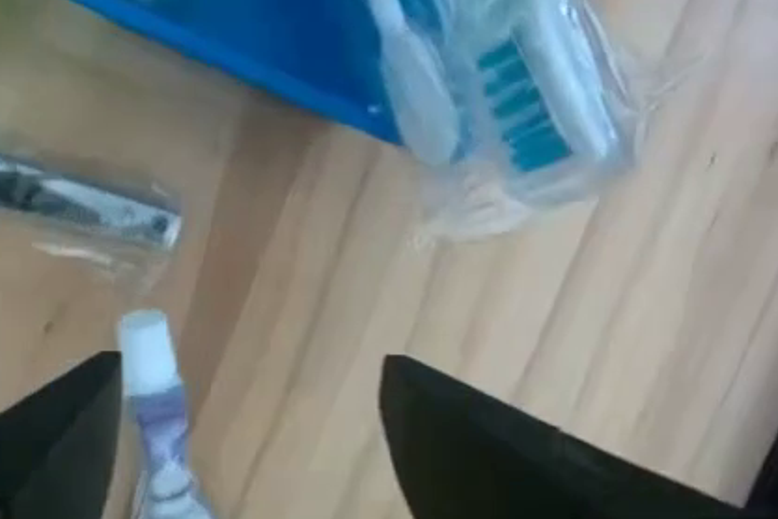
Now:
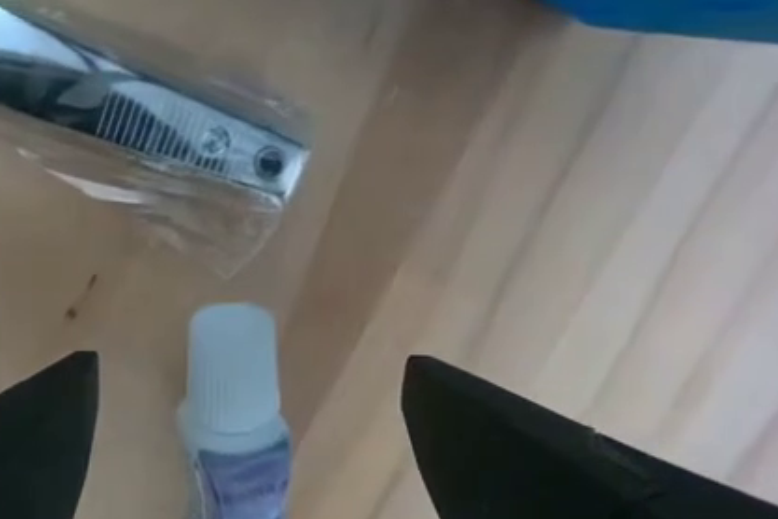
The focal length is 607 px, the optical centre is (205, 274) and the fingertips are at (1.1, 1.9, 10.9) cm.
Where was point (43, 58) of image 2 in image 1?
[22, 179]
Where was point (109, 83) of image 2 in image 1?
[61, 188]
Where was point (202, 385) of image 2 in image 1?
[126, 356]
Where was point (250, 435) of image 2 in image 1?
[158, 383]
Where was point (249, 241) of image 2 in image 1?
[152, 272]
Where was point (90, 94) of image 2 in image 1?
[50, 195]
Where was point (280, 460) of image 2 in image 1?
[181, 396]
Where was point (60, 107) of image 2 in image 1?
[34, 204]
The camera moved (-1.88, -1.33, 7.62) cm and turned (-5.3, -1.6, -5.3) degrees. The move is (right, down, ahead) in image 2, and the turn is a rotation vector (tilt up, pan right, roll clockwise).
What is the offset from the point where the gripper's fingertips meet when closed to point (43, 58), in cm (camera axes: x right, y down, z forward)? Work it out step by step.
Match in image 1: (22, 179)
Lens distortion: small
Corrected for the turn = (22, 179) rotated by (5.3, 1.6, 5.3) degrees = (49, 105)
Shift in y = 105 - 58 = 47 px
Pixels from centre = 105 - 274 = -169 px
Depth = (focal length · move down - pixels from centre · move ahead) / shift = (607 · (-1.33) - (-169) · 7.62) / 47 = (-807.31 - (-1287.78)) / 47 = 480.47 / 47 = 10.2 cm
Right of the camera = (x - centre x) · depth / focal length = (43 - 205) · 10.2 / 607 = -2.7 cm
Down from the camera = (y - centre y) · depth / focal length = (58 - 274) · 10.2 / 607 = -3.6 cm
Offset = (right, down, depth) - fingertips = (-2.7, -3.6, 10.2) - (1.1, 1.9, 10.9) = (-3.8, -5.5, -0.7) cm
If I closed now, would that point be between the fingertips? no
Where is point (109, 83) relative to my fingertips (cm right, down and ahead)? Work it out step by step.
Match in image 1: (61, 188)
Lens distortion: small
Corrected for the turn = (61, 188) rotated by (5.3, 1.6, 5.3) degrees = (88, 118)
Shift in y = 118 - 83 = 35 px
Pixels from centre = 118 - 274 = -156 px
Depth = (focal length · move down - pixels from centre · move ahead) / shift = (607 · (-1.33) - (-156) · 7.62) / 35 = (-807.31 - (-1188.72)) / 35 = 381.41 / 35 = 10.9 cm
Right of the camera = (x - centre x) · depth / focal length = (109 - 205) · 10.9 / 607 = -1.7 cm
Down from the camera = (y - centre y) · depth / focal length = (83 - 274) · 10.9 / 607 = -3.4 cm
Offset = (right, down, depth) - fingertips = (-1.7, -3.4, 10.9) - (1.1, 1.9, 10.9) = (-2.8, -5.3, 0.0) cm
If I closed now, would that point be between the fingertips? no
